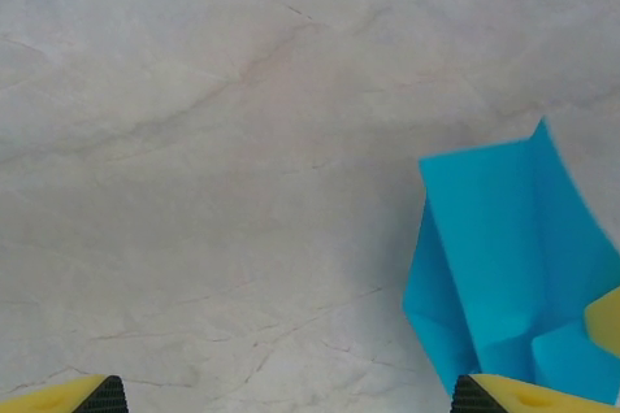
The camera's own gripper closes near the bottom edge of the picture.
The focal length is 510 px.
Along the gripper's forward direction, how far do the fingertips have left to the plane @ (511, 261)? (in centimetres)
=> Close to 13.1 centimetres.
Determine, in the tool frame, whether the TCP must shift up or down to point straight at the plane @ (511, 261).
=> It's down in the gripper's frame.
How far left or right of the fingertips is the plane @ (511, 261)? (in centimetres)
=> Approximately 10.4 centimetres right.
